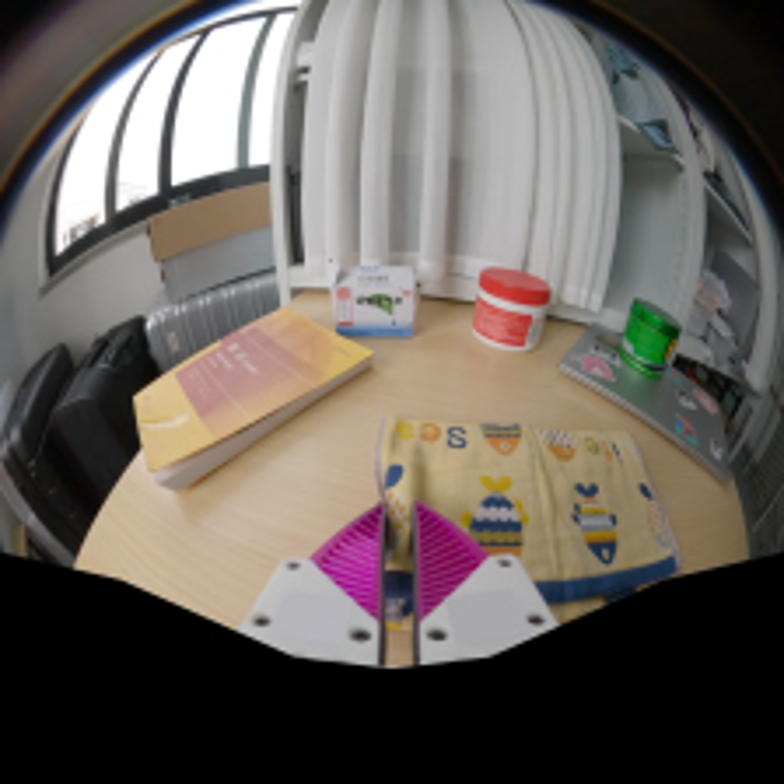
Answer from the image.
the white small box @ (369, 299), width approximately 9.8 cm
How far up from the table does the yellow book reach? approximately 3.0 cm
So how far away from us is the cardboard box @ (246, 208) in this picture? approximately 55.6 cm
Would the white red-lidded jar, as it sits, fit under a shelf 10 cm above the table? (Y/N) Y
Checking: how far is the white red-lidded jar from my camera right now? approximately 33.1 cm
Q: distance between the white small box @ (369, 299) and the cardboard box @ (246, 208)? approximately 48.4 cm
